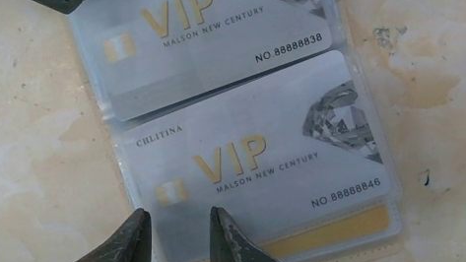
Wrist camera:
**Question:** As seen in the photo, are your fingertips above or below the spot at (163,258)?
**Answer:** above

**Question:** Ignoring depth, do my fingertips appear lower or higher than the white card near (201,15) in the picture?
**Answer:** lower

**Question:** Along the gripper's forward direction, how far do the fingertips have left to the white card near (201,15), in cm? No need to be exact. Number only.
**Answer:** 6

